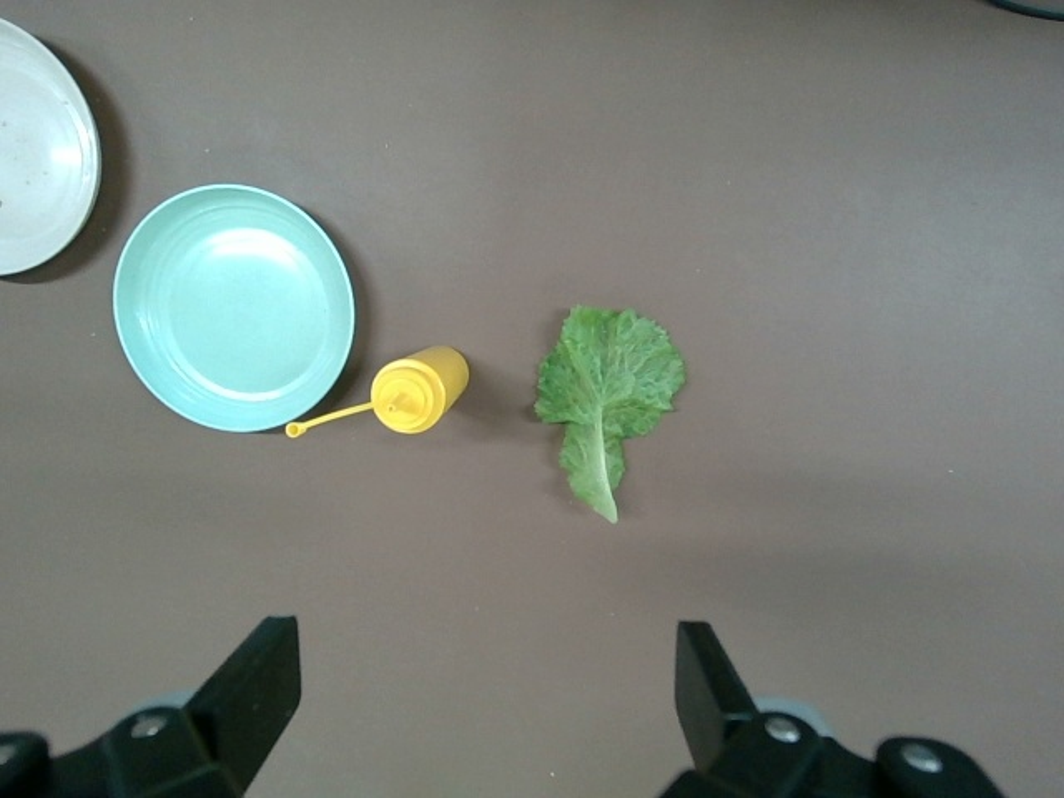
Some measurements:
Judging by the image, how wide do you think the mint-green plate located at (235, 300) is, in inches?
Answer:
around 7.8 in
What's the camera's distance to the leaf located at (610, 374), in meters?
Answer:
around 0.521 m
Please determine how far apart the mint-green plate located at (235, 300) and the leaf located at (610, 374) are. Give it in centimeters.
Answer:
around 31.9 cm
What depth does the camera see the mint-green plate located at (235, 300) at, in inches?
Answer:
around 21.1 in
